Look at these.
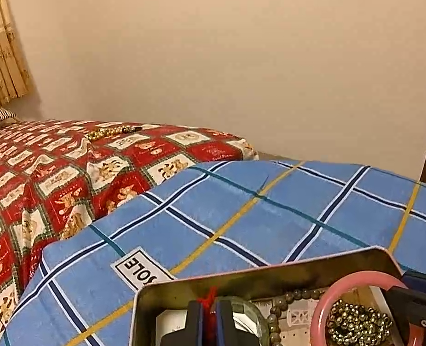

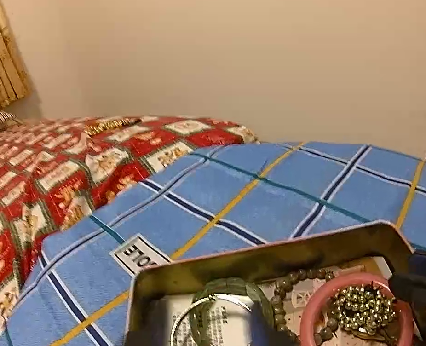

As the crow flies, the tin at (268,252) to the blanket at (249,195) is 4.5 inches.
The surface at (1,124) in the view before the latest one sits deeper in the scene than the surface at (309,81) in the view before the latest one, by 9.0 inches.
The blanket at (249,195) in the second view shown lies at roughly 11.8 inches from the camera.
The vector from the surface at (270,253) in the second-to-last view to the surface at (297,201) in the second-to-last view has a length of 3.1 inches.
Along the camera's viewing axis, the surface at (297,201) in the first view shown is 12.2 inches out.
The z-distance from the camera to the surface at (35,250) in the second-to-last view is 12.0 inches.
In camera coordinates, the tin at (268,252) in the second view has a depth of 7.5 inches.
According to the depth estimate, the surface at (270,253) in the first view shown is 10.1 inches from the camera.
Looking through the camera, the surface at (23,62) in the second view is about 68.9 inches away.
